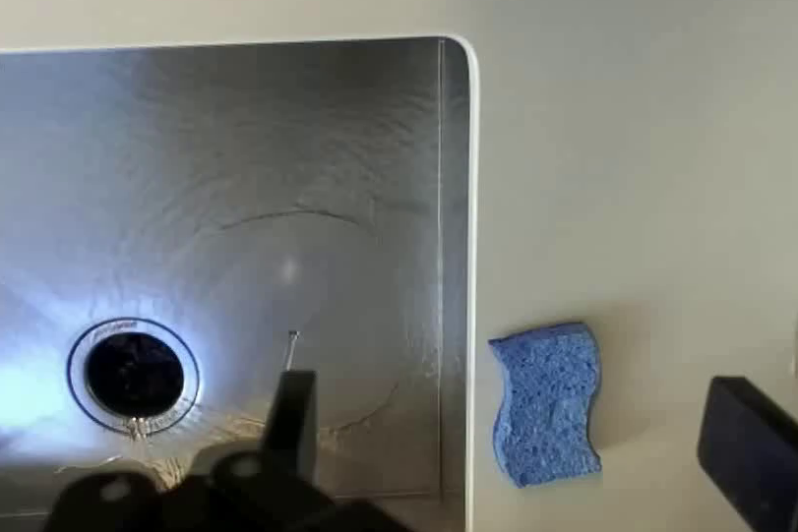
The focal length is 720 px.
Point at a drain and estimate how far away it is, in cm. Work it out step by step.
Position in the image: (133, 366)
Edges: (68, 376), (198, 376)
Size in the image = 198 - 68 = 130 px
Actual size: about 11.6 cm
Distance = focal length * actual size / size in the image = 720 * 11.6 / 130 = 64.2 cm
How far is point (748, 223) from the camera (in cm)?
46.1
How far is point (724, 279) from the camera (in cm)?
47.4
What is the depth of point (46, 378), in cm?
65.3
